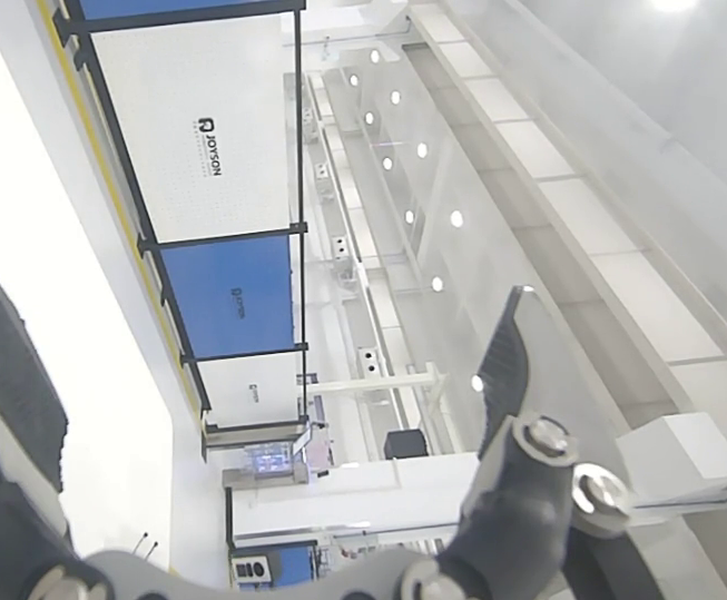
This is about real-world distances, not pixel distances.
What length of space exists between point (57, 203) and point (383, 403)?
16.467 ft

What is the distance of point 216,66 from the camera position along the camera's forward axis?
198.6cm

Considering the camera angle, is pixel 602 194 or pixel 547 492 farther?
pixel 602 194

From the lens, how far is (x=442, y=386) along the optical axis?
5.486m

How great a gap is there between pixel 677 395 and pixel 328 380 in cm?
284.2

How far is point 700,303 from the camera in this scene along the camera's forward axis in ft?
11.299

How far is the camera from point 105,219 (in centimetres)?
217.6

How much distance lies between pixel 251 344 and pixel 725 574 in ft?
9.754

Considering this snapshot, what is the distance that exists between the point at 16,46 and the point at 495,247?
421.3 centimetres

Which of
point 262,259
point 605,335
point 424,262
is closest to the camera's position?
point 262,259

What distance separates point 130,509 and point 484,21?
5.001 meters

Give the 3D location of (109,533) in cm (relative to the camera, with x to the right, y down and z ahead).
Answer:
(-31.5, 29.5, 60.7)

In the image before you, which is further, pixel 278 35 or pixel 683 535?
pixel 683 535

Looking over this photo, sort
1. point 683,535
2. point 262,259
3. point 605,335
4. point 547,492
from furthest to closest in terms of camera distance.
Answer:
1. point 605,335
2. point 683,535
3. point 262,259
4. point 547,492

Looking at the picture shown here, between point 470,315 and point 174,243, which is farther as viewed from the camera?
point 470,315

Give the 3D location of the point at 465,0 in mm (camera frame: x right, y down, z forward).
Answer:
(937, -2759, 4819)

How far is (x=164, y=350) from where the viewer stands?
10.955ft

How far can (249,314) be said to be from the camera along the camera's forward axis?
321.1 centimetres

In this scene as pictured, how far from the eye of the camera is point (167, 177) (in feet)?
7.609

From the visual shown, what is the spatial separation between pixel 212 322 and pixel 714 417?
284.3cm

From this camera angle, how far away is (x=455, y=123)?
521.9 cm

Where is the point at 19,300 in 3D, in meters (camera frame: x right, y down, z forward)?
(-0.298, 0.002, 0.396)

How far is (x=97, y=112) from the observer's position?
2013mm
